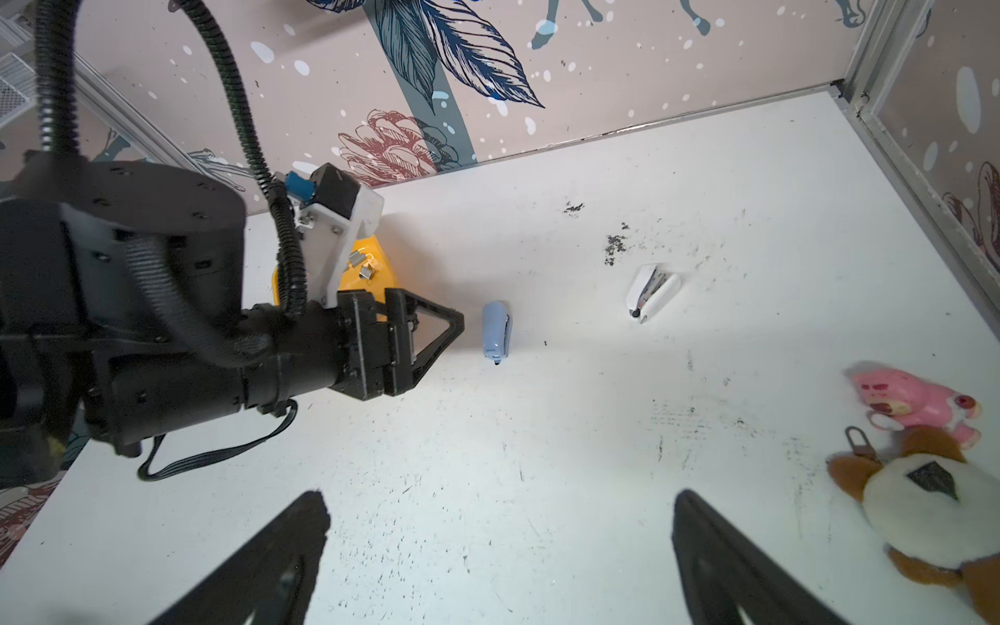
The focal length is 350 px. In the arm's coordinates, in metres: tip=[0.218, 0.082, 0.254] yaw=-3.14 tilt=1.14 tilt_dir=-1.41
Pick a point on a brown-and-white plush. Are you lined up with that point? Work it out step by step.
Brown-and-white plush: at (908, 513)
Where the gripper would land if lowered vertically: (595, 560)
Error right in the image ≈ 0.201 m
Error up in the image ≈ 0.017 m
Image right, in the arm's axes = (cos(yaw), sin(yaw)) = (cos(-3.14), sin(-3.14)) = (-1.000, -0.002)
Image up, in the arm's axes = (-sin(yaw), cos(yaw)) = (0.002, -1.000)
Move = error right · image right + error up · image up = 0.201 · (-1.000, -0.002) + 0.017 · (0.002, -1.000) = (-0.201, -0.017) m
New position = tip + move = (0.218, 0.082) + (-0.201, -0.017) = (0.017, 0.065) m
Length of the move = √((-0.201)² + (-0.017)²) = 0.202 m
Lined up (within 0.02 m)? 0.202 ≥ 0.02, so no
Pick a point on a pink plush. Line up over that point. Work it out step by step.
Pink plush: at (908, 402)
Where the gripper would land if lowered vertically: (595, 560)
Error right in the image ≈ 0.236 m
Error up in the image ≈ 0.080 m
Image right, in the arm's axes = (cos(yaw), sin(yaw)) = (cos(-3.14), sin(-3.14)) = (-1.000, -0.002)
Image up, in the arm's axes = (-sin(yaw), cos(yaw)) = (0.002, -1.000)
Move = error right · image right + error up · image up = 0.236 · (-1.000, -0.002) + 0.080 · (0.002, -1.000) = (-0.236, -0.080) m
New position = tip + move = (0.218, 0.082) + (-0.236, -0.080) = (-0.018, 0.002) m
Length of the move = √((-0.236)² + (-0.080)²) = 0.249 m
Lined up before moving (within 0.02 m)? 0.249 ≥ 0.02, so no
